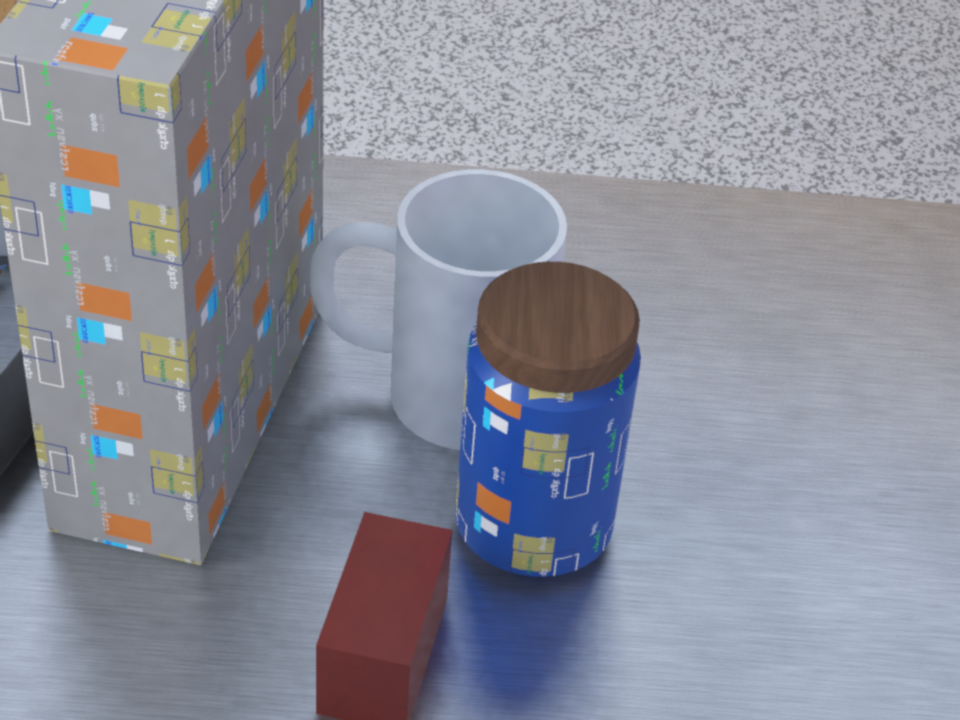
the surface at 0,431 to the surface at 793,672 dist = 32.2 cm.
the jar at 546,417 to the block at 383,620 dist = 9.2 cm.
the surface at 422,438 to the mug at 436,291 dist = 8.3 cm.
